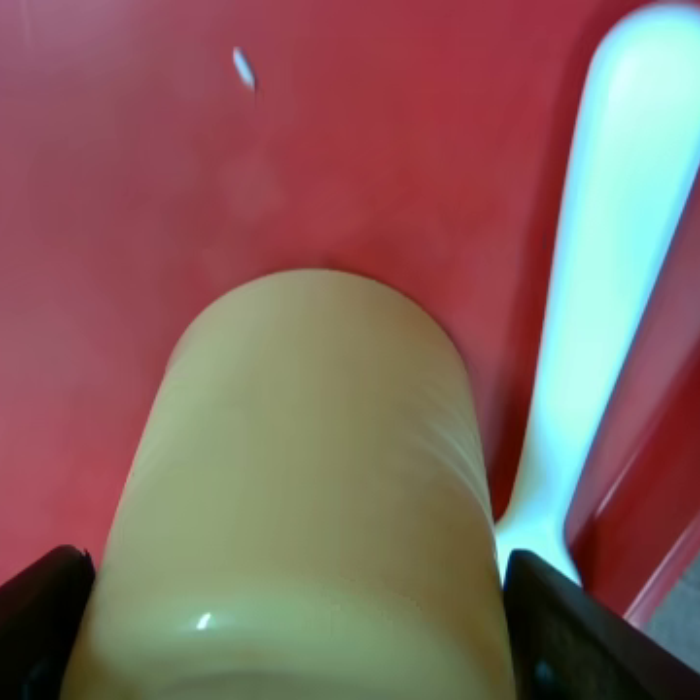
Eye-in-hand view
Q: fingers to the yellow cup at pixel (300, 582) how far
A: 3.0 centimetres in a straight line.
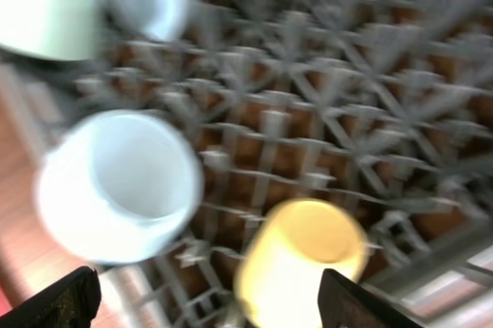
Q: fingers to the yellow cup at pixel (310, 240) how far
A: 10.8 centimetres in a straight line.
